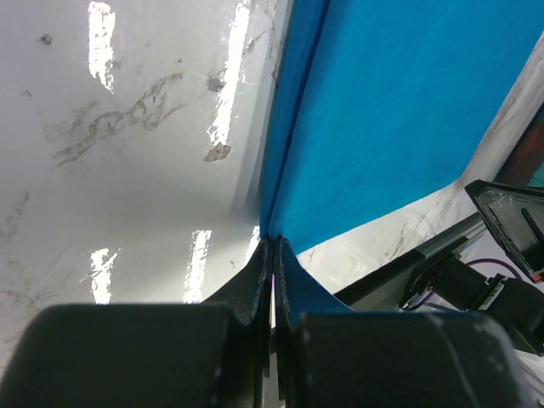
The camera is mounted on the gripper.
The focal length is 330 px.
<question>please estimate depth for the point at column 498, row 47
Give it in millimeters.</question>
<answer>About 219 mm</answer>
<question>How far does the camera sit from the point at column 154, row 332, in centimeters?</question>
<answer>About 3 cm</answer>
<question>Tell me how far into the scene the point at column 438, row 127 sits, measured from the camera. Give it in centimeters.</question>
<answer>About 21 cm</answer>
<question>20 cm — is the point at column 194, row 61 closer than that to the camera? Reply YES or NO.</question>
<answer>YES</answer>
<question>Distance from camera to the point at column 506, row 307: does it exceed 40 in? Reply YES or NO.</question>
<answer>NO</answer>
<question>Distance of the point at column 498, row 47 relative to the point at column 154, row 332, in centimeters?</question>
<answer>About 27 cm</answer>
